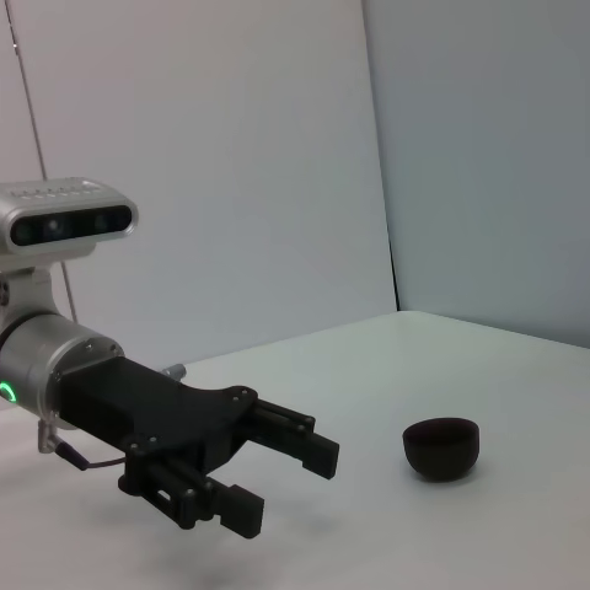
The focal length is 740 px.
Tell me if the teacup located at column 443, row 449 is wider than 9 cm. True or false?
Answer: False
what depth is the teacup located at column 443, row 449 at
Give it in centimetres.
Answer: 46.9 cm
